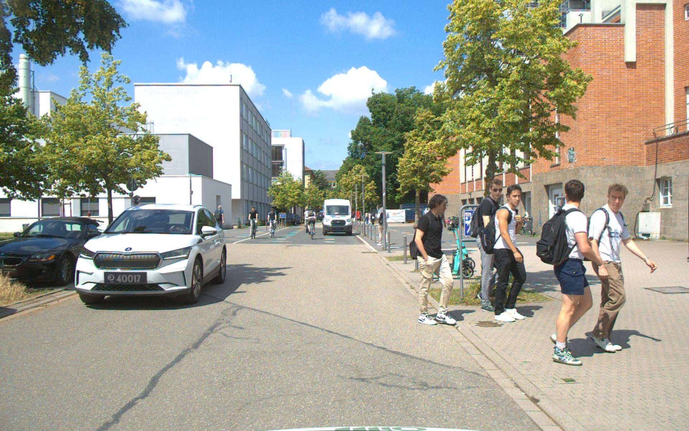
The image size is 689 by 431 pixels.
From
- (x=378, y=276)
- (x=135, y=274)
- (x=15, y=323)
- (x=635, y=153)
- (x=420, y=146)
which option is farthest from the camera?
(x=635, y=153)

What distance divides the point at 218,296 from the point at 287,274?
3652mm

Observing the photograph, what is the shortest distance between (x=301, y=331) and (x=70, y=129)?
85.7 feet

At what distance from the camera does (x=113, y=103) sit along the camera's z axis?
2934 centimetres

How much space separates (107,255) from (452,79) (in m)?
6.73

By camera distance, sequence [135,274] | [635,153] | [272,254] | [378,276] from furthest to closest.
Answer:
[635,153]
[272,254]
[378,276]
[135,274]

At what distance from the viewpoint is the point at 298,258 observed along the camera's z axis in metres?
19.6

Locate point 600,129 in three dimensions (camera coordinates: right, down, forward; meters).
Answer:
(10.91, -3.44, 25.23)

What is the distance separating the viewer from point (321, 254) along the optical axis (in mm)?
21117

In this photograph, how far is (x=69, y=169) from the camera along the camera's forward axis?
27.6m

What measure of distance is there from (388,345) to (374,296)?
156 inches

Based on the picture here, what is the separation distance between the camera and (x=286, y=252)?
72.8 feet

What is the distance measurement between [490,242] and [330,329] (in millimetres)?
2539

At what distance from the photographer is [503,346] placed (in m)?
6.78

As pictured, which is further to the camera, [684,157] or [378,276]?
[684,157]

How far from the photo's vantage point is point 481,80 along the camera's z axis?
10.7m

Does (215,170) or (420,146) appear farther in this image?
(215,170)

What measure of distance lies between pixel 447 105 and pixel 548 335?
6388mm

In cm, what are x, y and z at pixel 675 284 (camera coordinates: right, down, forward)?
(605, 129, 1079)

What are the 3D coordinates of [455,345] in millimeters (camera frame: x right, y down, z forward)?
(1248, 1505, 6843)

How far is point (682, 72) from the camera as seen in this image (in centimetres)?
2484

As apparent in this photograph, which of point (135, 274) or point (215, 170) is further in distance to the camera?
point (215, 170)

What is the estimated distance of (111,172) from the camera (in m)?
29.6
